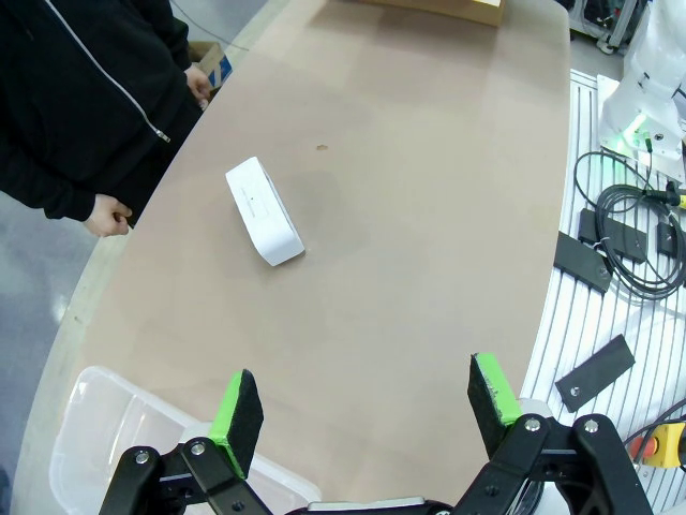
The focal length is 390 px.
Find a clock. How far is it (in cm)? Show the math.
Position in the image: (265, 210)
Edges: (243, 223), (282, 203)
Apparent span = sqrt((282 - 243)**2 + (223 - 203)**2) = 44 px
Real span ~ 5.2 cm
Depth = focal length * real span / apparent span = 390 * 5.2 / 44 = 46.1 cm
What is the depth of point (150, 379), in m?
0.47
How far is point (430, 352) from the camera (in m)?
0.44
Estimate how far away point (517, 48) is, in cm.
58.6
